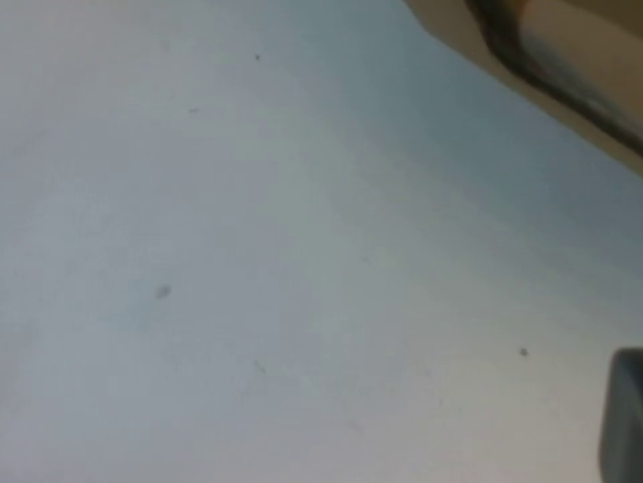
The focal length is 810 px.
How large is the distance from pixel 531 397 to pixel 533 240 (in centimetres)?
8.3

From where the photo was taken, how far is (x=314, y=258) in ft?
1.453

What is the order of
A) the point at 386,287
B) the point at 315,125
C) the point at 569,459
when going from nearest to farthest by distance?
the point at 569,459 < the point at 386,287 < the point at 315,125

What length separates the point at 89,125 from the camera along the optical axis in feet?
1.759

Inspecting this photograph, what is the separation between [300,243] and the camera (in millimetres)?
450

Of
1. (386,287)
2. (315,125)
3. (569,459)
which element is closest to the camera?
(569,459)

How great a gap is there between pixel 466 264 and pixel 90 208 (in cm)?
23.5

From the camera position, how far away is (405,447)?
1.254 ft

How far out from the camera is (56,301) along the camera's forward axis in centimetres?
48.0

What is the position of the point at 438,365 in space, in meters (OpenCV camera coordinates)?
(0.058, 0.061, 0.396)

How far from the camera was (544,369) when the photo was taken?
0.380 m

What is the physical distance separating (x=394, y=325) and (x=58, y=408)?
0.620 ft

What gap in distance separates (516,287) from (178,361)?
18.3 centimetres

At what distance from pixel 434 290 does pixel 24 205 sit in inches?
10.67

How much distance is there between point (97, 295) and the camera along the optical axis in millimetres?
473

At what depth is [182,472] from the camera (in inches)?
16.08

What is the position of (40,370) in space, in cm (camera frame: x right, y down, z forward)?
(-15.6, 7.2, 46.0)

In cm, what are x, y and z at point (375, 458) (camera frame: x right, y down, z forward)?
(2.6, 10.3, 38.4)

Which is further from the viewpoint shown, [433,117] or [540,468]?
[433,117]

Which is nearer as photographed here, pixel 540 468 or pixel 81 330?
pixel 540 468

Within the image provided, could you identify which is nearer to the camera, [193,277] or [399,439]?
[399,439]

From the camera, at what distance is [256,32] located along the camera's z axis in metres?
0.531

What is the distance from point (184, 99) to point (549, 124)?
22.9cm
